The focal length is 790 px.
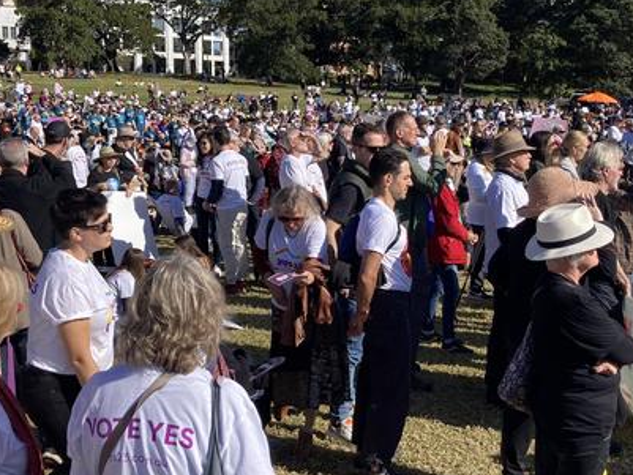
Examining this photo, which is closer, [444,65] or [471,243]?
[471,243]

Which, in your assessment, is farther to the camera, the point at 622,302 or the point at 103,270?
the point at 103,270

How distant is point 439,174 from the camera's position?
6.68 m

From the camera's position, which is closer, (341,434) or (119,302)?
(119,302)

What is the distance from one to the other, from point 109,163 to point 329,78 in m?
65.3

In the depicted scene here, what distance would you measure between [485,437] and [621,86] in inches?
2160

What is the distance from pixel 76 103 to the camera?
1531 inches

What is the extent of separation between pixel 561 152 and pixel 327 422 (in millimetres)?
3502

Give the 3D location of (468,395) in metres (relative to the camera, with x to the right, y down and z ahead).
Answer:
(1.20, 1.25, 6.29)

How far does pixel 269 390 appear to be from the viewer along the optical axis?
5137 millimetres

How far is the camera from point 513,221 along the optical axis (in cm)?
607

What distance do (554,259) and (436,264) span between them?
3765mm

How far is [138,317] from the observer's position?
2.20m

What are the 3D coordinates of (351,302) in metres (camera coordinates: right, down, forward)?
(0.22, 0.40, 4.90)

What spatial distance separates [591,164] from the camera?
212 inches

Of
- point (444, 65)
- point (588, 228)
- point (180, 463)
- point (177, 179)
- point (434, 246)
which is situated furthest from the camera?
point (444, 65)

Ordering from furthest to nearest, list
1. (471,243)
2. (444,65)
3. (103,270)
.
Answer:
(444,65)
(471,243)
(103,270)

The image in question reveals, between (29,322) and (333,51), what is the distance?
70532 mm

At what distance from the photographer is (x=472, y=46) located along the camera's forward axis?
6039 cm

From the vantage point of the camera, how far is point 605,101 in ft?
119

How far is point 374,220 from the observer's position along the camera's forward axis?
4.33 m

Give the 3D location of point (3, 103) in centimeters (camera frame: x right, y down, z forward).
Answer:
(-1523, -654, 3809)

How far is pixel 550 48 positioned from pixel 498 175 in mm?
54646
